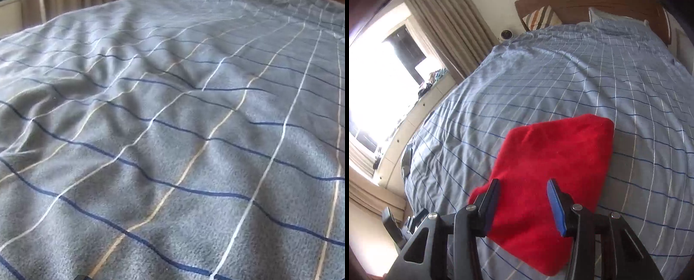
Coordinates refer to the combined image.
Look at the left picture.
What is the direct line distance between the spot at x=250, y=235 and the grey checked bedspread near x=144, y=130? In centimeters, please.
11.7 centimeters
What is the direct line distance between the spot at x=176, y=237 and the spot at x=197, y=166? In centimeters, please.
5.9 centimeters
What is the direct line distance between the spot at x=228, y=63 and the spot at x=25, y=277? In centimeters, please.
29.8 centimeters
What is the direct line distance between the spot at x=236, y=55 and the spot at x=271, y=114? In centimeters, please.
15.5 centimeters
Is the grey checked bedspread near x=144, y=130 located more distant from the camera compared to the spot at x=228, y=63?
nope
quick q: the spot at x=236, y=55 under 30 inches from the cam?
yep
